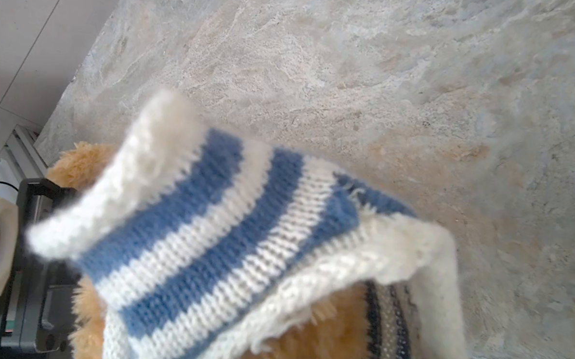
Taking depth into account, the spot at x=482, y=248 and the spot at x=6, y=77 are 71.0 centimetres apart.
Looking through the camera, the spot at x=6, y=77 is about 51.6 centimetres away.
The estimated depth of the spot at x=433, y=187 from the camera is 29.0 centimetres.
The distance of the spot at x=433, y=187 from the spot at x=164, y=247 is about 27.0 centimetres.
